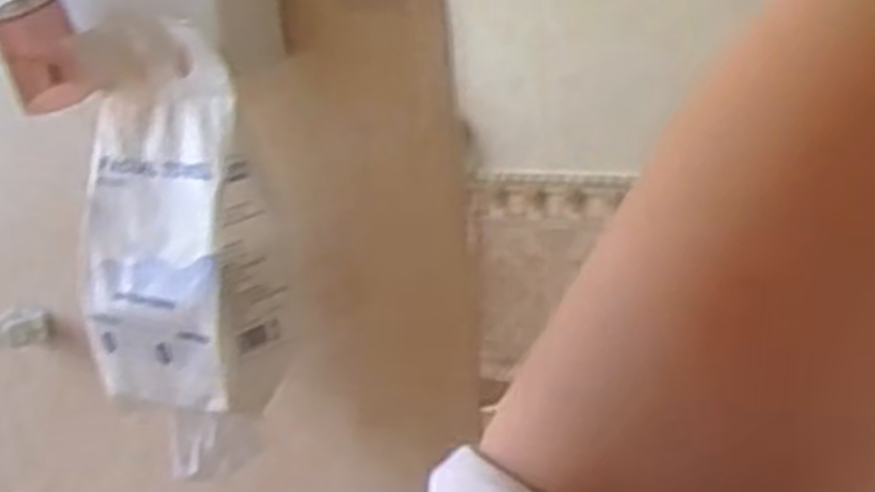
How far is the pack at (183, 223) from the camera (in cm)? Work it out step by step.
Edges: (159, 26), (203, 477)
Physical size ≈ 35.5 cm
Size in pixels = √((203 - 159)² + (477 - 26)²) = 453 px
Focal length ≈ 1090 px
Depth = focal length × physical size / size in pixels = 1090 × 35.5 / 453 = 85.4 cm
